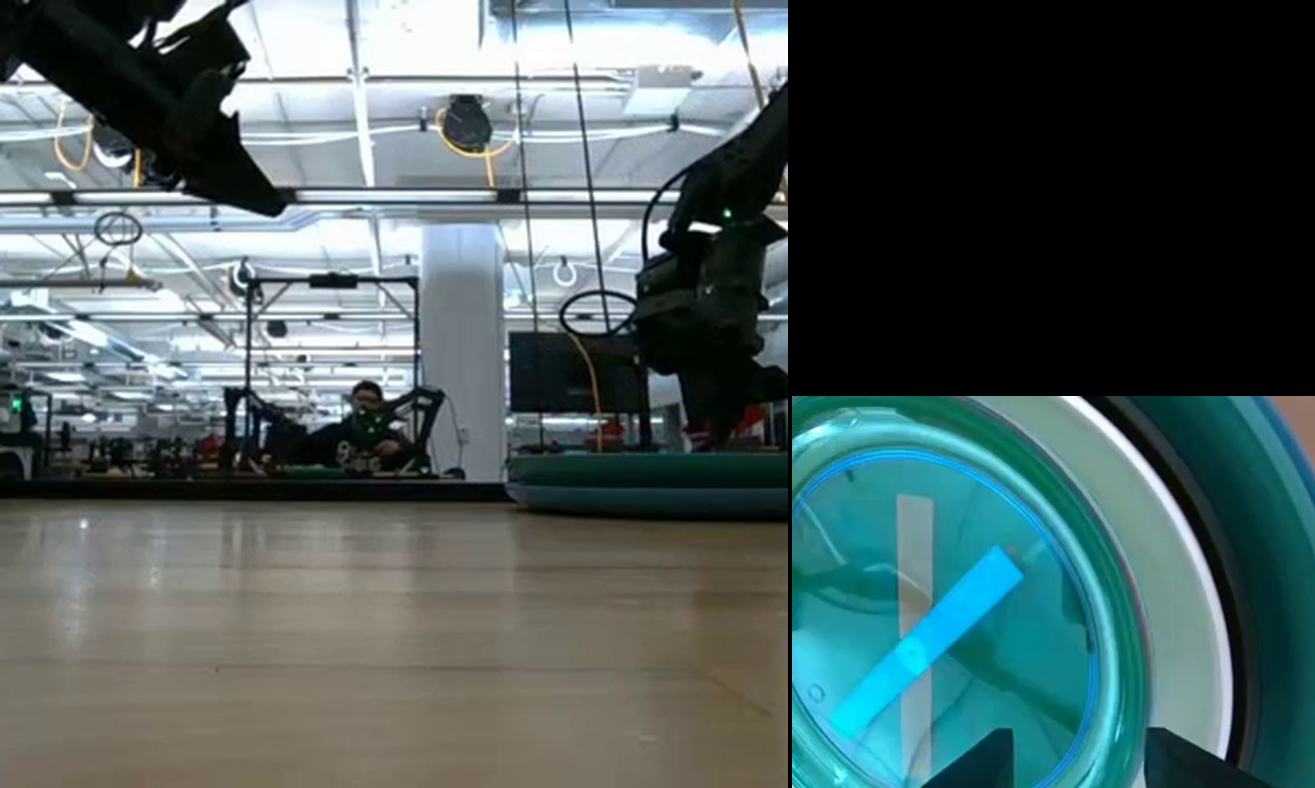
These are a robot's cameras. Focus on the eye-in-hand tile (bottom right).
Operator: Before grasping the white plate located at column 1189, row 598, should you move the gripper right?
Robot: Yes.
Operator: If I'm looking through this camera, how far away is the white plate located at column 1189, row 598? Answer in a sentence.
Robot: In camera coordinates, the white plate located at column 1189, row 598 has a depth of 112 mm.
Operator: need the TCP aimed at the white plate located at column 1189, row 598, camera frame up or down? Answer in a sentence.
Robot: In the camera picture, the vertical way to aim at the white plate located at column 1189, row 598 is up.
